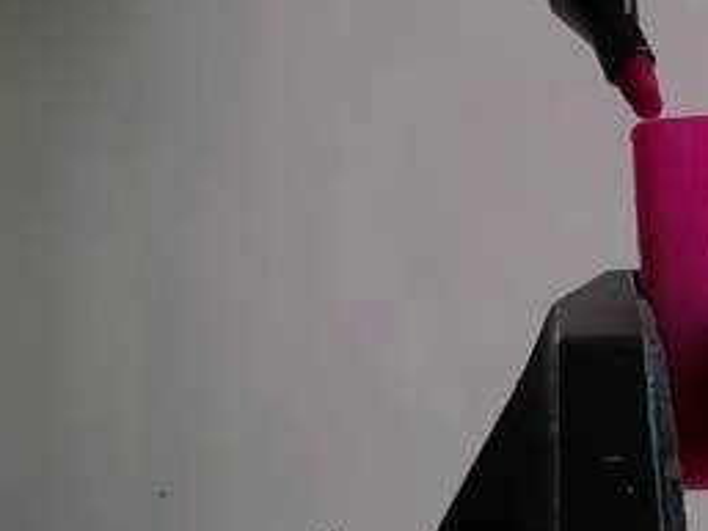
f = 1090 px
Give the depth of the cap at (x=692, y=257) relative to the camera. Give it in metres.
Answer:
0.091 metres
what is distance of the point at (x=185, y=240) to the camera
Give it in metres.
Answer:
0.189 metres
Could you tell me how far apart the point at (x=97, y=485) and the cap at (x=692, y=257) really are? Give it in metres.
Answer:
0.103 metres
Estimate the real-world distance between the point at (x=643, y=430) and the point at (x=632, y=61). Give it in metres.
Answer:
0.057 metres
